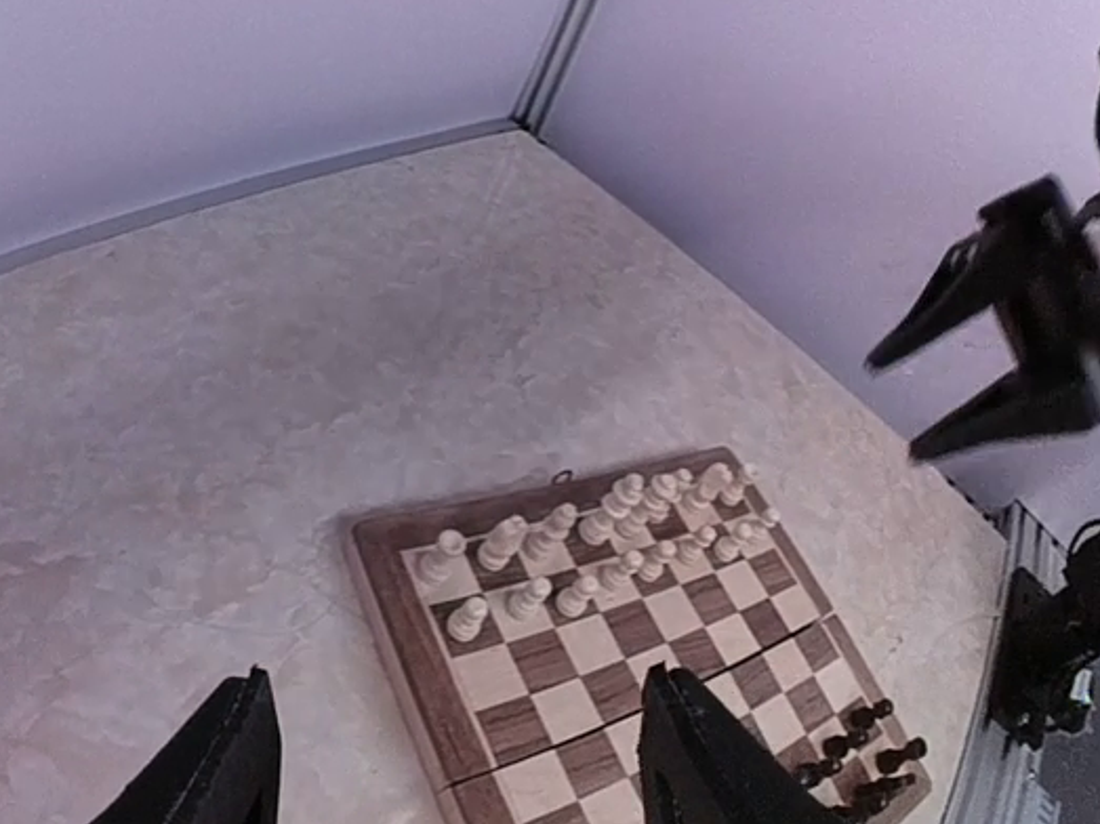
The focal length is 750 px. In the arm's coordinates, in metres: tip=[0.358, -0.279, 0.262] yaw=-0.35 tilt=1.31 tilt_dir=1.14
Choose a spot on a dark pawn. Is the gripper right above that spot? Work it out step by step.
Dark pawn: pixel (892, 759)
Where the gripper would land: below the picture
Offset right in the picture ≈ 0.343 m
Offset up in the picture ≈ 0.049 m
Picture right, in the arm's axes = (cos(yaw), sin(yaw)) = (cos(-0.35), sin(-0.35)) = (0.939, -0.343)
Picture up, in the arm's axes = (-sin(yaw), cos(yaw)) = (0.343, 0.939)
Move = offset right × picture right + offset up × picture up = 0.343 × (0.939, -0.343) + 0.049 × (0.343, 0.939) = (0.339, -0.072) m
New position = tip + move = (0.358, -0.279) + (0.339, -0.072) = (0.697, -0.351) m
Length of the move = √(0.339² + (-0.072)²) = 0.347 m
Lined up (within 0.02 m)? 0.347 ≥ 0.02, so no
